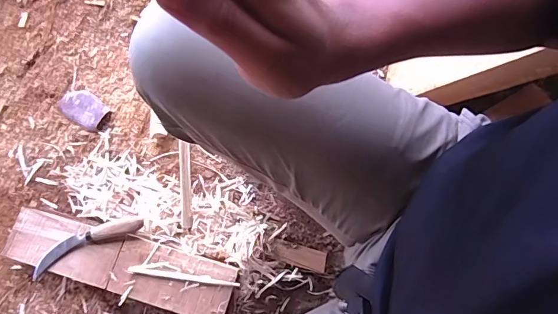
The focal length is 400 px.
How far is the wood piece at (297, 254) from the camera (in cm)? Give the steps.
Edges: (268, 246), (327, 262)
Physical size parallel to the image plane ≈ 11.3 cm
Size in pixels = √((327 - 268)² + (262 - 246)²) = 61 px
Distance = focal length · physical size / size in pixels = 400 · 11.3 / 61 = 74.1 cm
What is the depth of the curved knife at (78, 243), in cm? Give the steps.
Edges: (34, 269), (142, 219)
Physical size parallel to the image plane ≈ 20.9 cm
Size in pixels = √((142 - 34)² + (269 - 219)²) = 119 px
Distance = focal length · physical size / size in pixels = 400 · 20.9 / 119 = 70.3 cm
